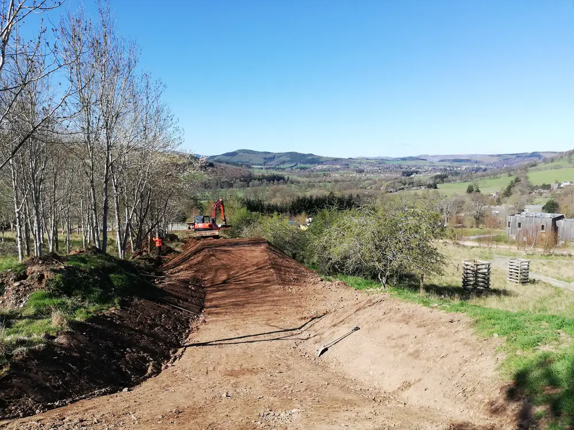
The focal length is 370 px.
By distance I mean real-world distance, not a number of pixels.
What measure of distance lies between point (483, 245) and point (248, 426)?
4537 cm

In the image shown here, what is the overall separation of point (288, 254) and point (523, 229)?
3631cm

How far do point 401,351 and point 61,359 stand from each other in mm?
5789

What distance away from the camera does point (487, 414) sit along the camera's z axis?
4.84 metres

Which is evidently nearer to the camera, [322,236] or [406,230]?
[406,230]

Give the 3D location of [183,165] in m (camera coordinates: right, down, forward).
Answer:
(-7.60, -3.60, 26.94)

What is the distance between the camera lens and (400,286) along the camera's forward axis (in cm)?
1545

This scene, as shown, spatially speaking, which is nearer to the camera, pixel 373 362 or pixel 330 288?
pixel 373 362

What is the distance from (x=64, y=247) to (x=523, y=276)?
30.2m

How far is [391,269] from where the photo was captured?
14352 millimetres

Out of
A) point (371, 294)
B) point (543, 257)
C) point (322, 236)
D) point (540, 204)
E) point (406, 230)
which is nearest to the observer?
point (371, 294)

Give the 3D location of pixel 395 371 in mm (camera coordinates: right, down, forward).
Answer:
(1917, 2772, 6504)

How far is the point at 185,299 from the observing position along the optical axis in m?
11.6

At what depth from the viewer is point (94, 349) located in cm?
644

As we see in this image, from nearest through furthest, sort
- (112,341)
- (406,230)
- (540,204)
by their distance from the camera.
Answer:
(112,341)
(406,230)
(540,204)

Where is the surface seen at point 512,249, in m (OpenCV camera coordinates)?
(25.71, 3.89, 41.78)

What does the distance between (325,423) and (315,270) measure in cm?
1355

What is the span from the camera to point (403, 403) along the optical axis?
5688 mm

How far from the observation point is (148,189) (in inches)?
840

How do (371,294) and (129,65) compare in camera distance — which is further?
(129,65)

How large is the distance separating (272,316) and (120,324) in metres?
4.39

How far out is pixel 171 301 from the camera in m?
10.8

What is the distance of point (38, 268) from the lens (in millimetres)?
8414
